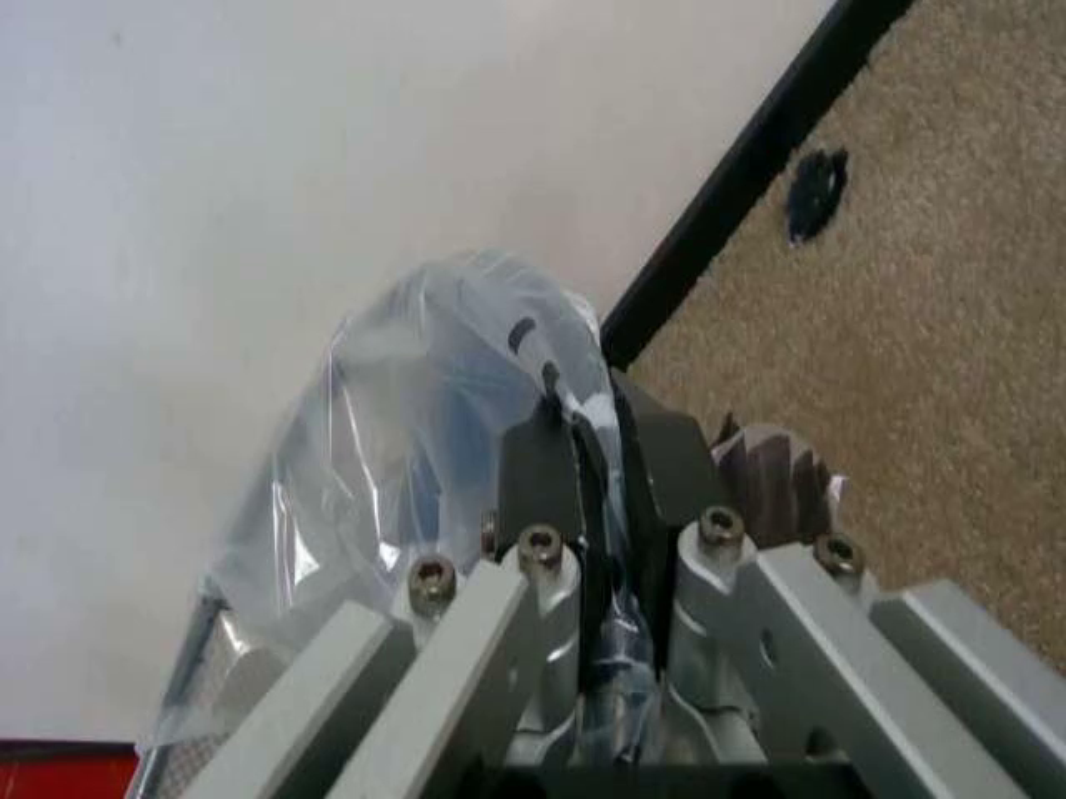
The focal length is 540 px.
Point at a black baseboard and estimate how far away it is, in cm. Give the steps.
Pixel: (830, 59)
Endpoints: (725, 155), (766, 186)
Span in pixels = √((766 - 725)² + (186 - 155)²) = 51 px
Real span ≈ 4.2 cm
Depth = focal length · real span / span in pixels = 540 · 4.2 / 51 = 44.5 cm
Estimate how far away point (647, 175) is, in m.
0.436
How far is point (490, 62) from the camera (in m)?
0.363
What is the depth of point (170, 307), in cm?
40.6
